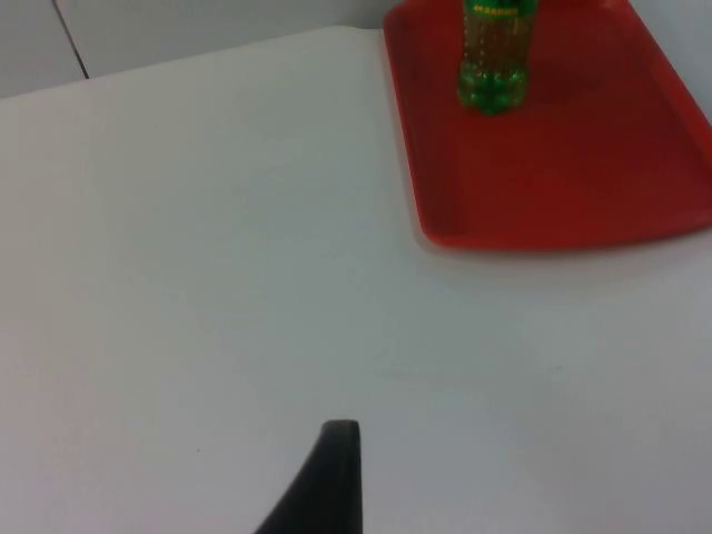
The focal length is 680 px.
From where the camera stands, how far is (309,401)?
1.476 ft

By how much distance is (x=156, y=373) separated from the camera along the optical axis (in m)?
0.472

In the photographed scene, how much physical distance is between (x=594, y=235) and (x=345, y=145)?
23.1 centimetres

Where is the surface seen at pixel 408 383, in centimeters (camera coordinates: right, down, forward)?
(3.2, 6.9, 45.4)

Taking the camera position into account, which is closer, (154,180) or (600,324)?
(600,324)

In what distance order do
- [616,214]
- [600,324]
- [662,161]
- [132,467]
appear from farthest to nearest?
[662,161]
[616,214]
[600,324]
[132,467]

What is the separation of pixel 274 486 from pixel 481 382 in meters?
0.148

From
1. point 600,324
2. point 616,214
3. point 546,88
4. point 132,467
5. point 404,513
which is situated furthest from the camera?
point 546,88

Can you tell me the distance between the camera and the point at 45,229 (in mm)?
568

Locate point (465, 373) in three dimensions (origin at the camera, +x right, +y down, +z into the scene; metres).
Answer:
(0.070, 0.063, 0.456)

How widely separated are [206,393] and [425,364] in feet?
0.488

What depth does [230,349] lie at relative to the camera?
48.0cm

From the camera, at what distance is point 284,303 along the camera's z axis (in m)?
0.503

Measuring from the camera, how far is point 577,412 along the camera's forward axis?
17.04 inches

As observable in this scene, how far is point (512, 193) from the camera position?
1.829 feet

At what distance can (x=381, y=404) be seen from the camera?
17.51 inches

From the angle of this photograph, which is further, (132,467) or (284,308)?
(284,308)

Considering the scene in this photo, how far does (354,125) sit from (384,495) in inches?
13.93

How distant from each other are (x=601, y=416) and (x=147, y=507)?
0.929 feet

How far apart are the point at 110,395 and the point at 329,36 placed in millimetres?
453

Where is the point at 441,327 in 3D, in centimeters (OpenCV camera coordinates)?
(5.7, 3.4, 48.0)

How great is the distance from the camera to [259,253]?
536mm

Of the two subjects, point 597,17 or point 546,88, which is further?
point 597,17
